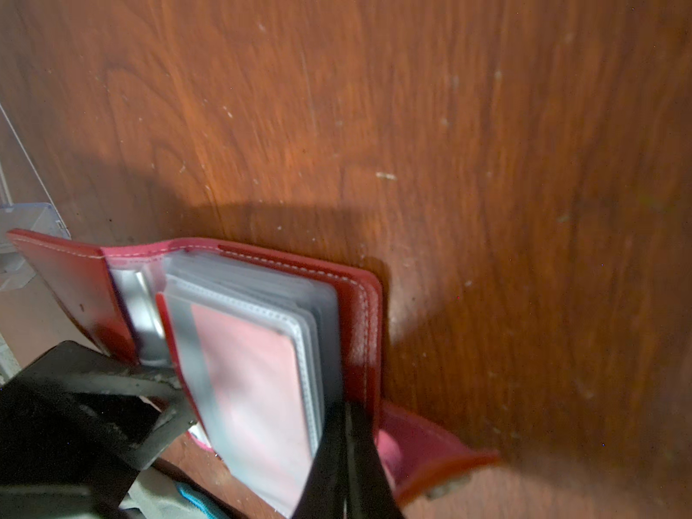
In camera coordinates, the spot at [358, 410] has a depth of 8.8 cm.
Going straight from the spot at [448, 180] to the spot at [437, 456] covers 7.0 cm.
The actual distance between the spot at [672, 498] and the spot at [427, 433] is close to 5.0 cm.
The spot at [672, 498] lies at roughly 6.1 cm from the camera.
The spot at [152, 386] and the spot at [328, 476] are 7.9 cm apart.
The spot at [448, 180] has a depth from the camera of 6.1 cm.
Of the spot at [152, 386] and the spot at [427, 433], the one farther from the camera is the spot at [152, 386].
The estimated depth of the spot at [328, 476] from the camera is 6.6 cm.
